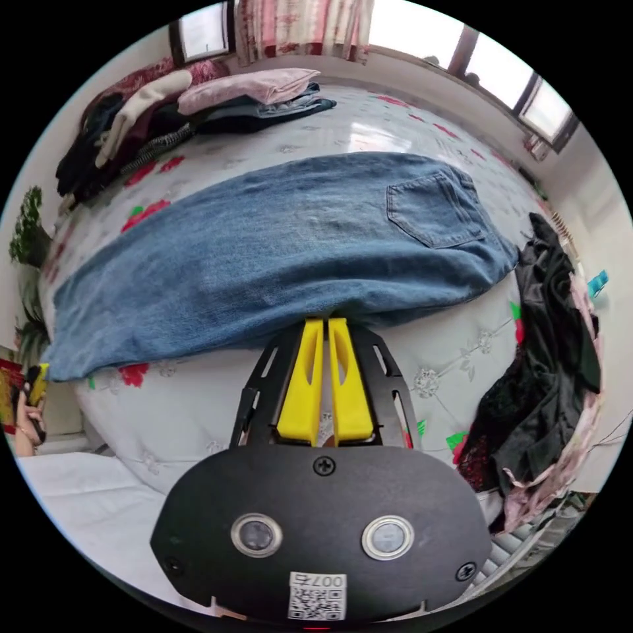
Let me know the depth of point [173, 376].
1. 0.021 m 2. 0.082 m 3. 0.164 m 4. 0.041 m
3. 0.164 m
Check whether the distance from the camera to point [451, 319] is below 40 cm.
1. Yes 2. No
1. Yes
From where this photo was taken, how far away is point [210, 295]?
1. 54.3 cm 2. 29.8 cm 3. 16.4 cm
3. 16.4 cm
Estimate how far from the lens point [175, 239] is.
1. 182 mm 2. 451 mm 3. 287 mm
1. 182 mm
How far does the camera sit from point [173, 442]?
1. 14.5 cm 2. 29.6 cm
1. 14.5 cm
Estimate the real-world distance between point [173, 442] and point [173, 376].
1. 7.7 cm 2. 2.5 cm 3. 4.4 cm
1. 7.7 cm
